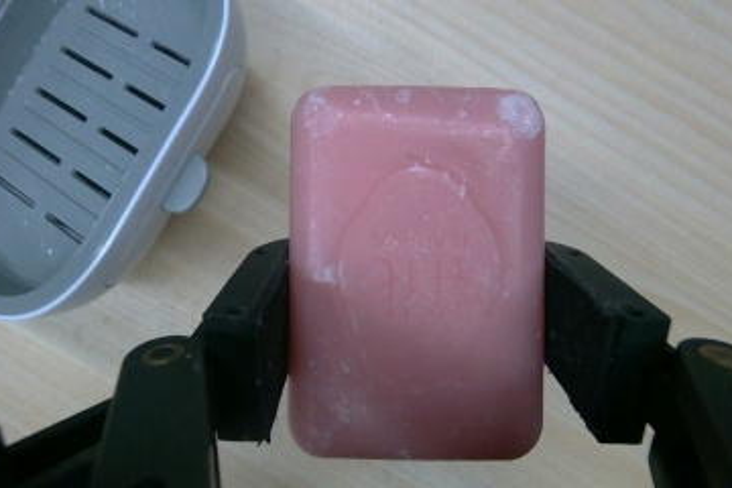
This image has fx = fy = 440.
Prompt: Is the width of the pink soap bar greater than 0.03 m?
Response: yes

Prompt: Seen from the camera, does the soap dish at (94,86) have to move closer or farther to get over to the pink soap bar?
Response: closer

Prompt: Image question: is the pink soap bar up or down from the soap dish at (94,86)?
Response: down

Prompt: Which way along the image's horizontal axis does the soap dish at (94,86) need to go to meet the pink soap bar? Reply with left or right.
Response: right

